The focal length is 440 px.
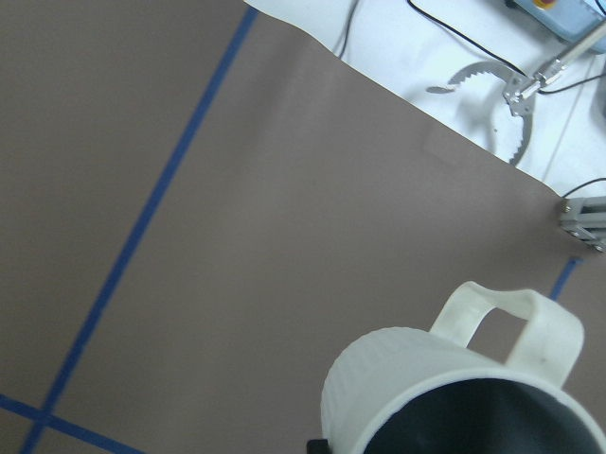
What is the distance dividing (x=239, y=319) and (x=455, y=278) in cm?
21.7

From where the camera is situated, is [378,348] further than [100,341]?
No

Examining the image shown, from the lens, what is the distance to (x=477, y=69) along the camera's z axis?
1.737 ft

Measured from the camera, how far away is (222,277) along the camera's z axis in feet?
1.29

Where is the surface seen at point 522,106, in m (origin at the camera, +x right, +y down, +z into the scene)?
(0.270, -0.153, 0.543)

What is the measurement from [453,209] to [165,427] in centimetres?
33.5

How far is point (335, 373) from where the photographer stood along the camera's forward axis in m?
0.17

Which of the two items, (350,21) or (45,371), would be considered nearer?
(45,371)

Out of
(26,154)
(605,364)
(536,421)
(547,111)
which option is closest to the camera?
(536,421)

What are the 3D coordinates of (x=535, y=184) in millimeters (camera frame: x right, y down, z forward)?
(240, -46, 456)

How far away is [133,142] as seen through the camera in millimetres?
377

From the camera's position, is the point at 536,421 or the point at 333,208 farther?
the point at 333,208

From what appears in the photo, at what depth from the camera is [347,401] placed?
151 millimetres

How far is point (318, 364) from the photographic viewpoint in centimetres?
41.0

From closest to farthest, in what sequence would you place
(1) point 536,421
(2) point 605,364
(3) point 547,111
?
(1) point 536,421
(2) point 605,364
(3) point 547,111

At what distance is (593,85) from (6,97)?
0.68 m

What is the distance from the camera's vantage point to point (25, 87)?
35.9 cm

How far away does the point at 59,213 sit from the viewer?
364 mm

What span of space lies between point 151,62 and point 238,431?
1.094 feet

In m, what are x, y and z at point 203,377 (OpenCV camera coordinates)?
(-0.088, 0.130, 0.387)

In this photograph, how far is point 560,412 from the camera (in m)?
0.18

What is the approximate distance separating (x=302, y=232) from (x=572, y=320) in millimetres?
264

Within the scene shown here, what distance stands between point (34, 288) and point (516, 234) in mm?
452
